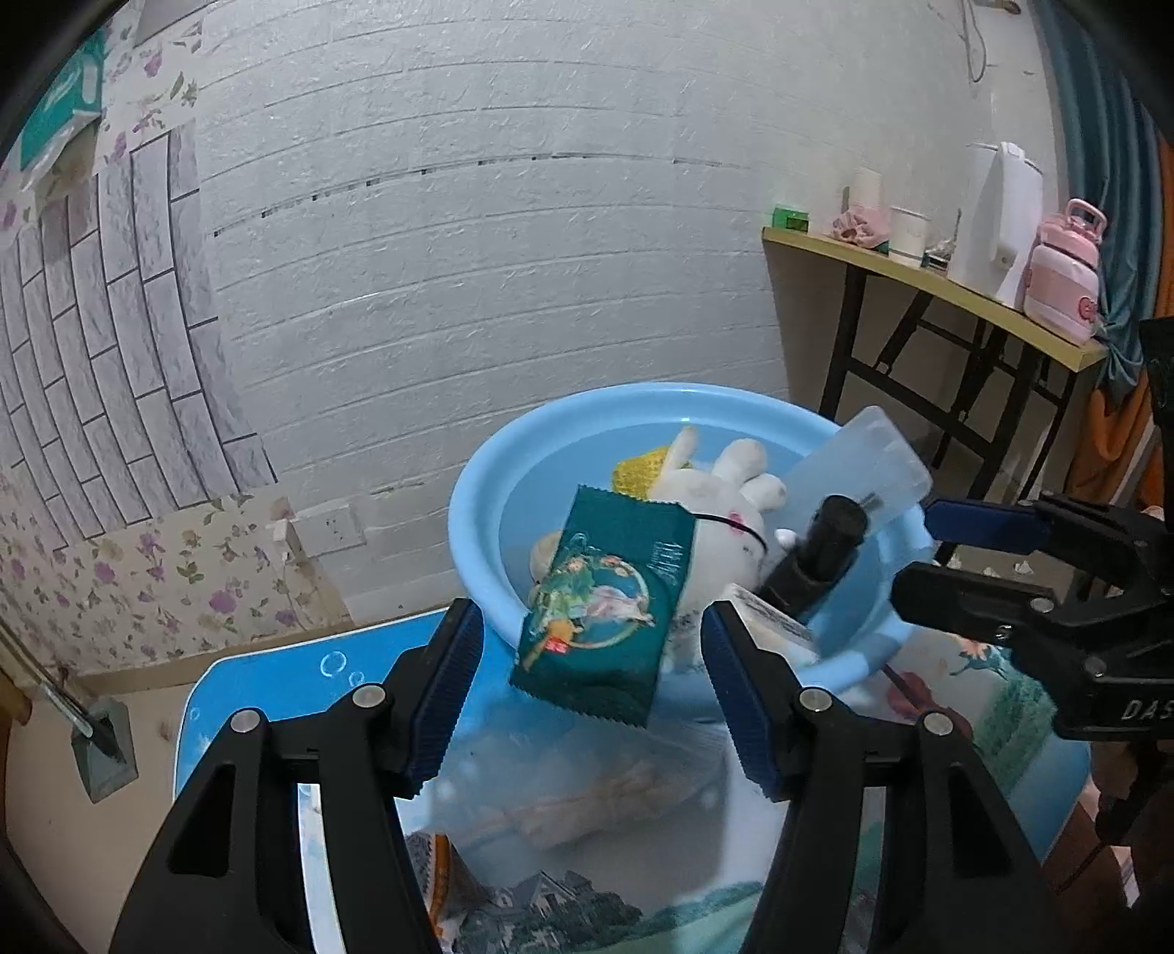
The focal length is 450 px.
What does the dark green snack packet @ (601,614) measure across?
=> 4.6 cm
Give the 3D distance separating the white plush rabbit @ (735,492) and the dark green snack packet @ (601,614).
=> 9.3 cm
